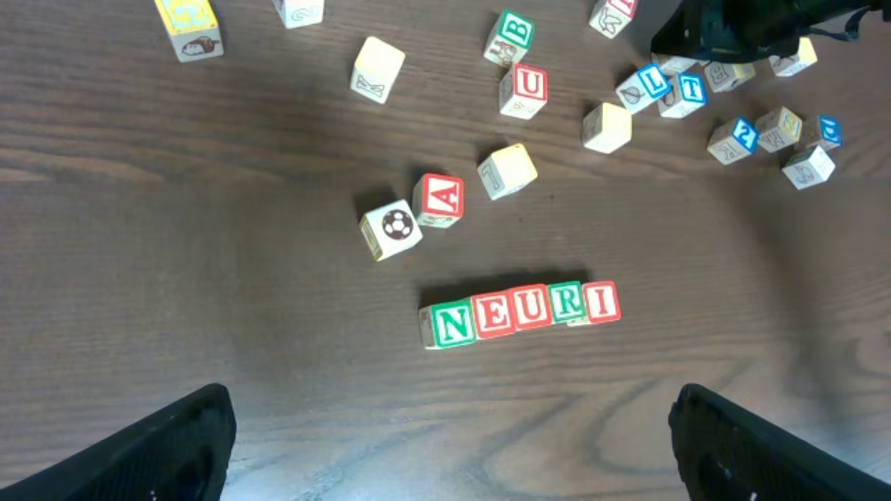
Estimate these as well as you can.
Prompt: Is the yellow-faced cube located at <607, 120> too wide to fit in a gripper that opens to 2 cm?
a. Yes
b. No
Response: a

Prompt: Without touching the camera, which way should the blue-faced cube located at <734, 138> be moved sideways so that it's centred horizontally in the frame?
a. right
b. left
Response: b

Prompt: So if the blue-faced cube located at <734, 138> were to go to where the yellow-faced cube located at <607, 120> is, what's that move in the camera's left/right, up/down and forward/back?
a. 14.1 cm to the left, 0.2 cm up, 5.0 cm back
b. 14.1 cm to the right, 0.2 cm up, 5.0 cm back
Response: a

